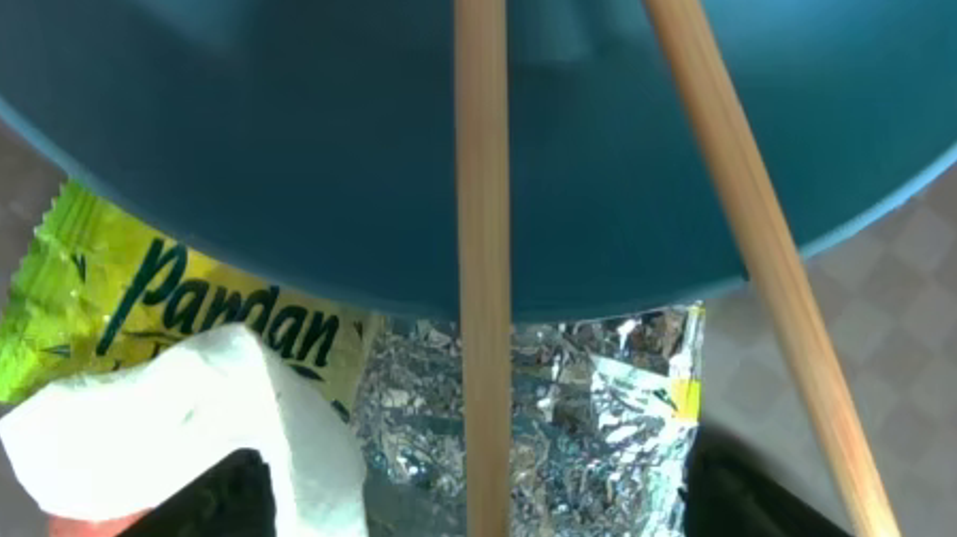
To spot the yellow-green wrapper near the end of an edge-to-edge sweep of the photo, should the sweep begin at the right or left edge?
right

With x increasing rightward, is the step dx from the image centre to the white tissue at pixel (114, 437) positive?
no

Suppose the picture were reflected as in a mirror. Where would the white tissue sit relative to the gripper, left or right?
right

